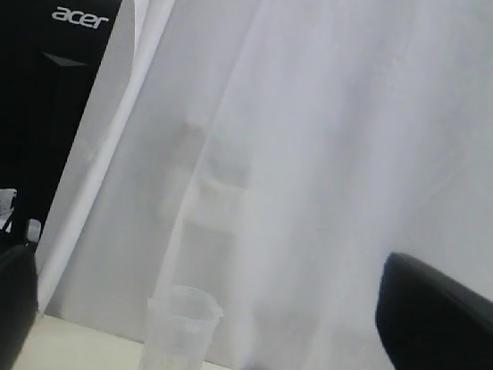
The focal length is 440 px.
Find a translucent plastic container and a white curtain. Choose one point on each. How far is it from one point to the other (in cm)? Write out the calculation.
Translucent plastic container: pixel (177, 355), depth ~ 48.8 cm
White curtain: pixel (314, 167), depth ~ 63.1 cm
Gap in the image plane ~ 28.2 cm
Depth gap = 63.1 - 48.8 = 14.3 cm
Distance = sqrt(gap in the image plane**2 + depth gap**2) = sqrt(28.2**2 + 14.3**2) = 31.6 cm
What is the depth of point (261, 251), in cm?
65.5
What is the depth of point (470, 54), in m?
0.605
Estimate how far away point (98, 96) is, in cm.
60.6
